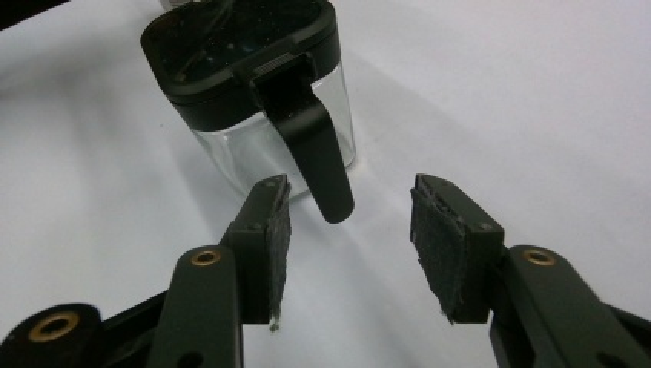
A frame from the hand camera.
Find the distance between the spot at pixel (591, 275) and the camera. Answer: The depth is 13.6 cm.
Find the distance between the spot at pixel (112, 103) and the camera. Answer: The depth is 27.9 cm.
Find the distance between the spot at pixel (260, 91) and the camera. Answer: The depth is 11.4 cm.
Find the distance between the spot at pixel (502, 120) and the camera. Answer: The depth is 19.2 cm.
